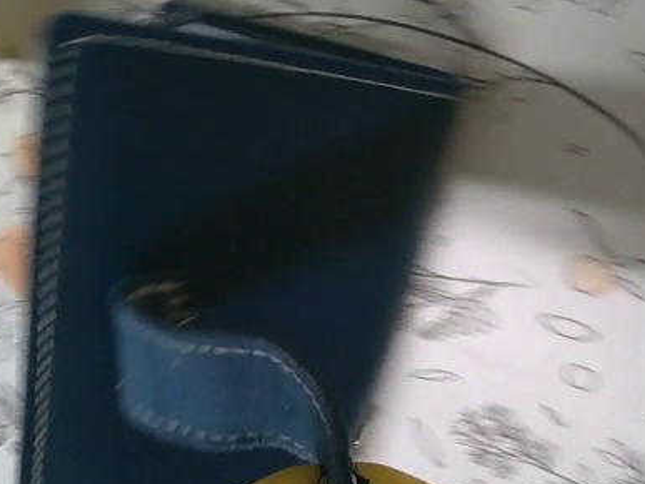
viewer distance to the point at (384, 211) (meters) = 0.14
closer to viewer the point at (65, 37) vs the navy cover at (222, 237) = point at (65, 37)
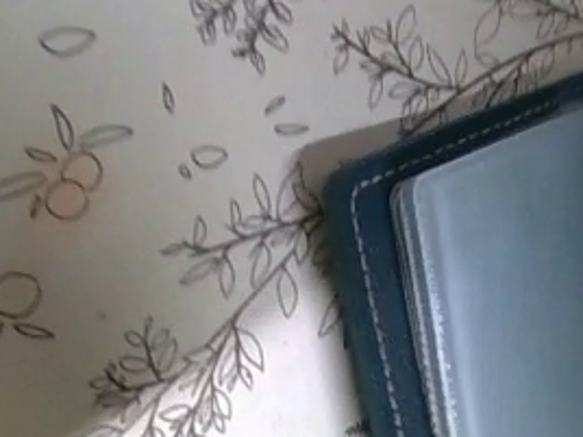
viewer distance to the point at (427, 407) (meters) = 0.14
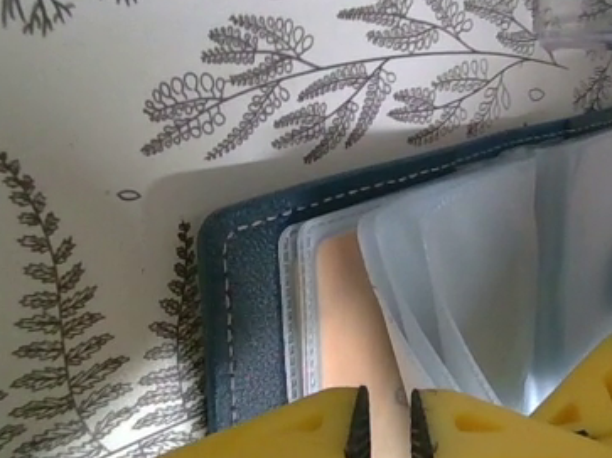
viewer distance to the orange-tan card at (339, 312) (meters) = 0.12
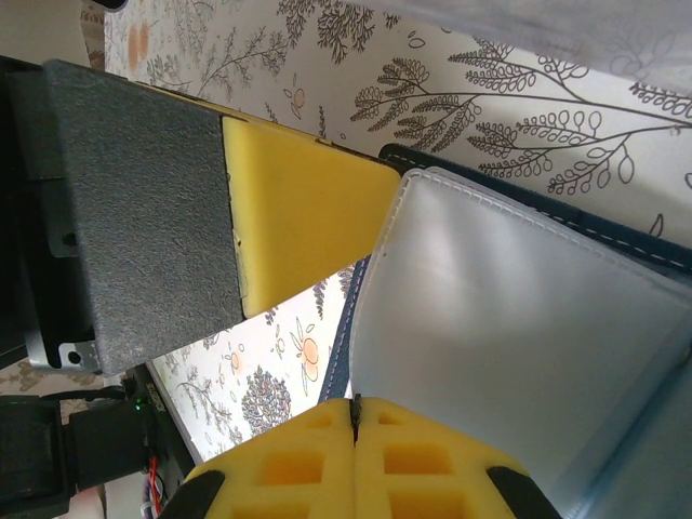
viewer distance to the card holder at (519, 324) (meters) = 0.09
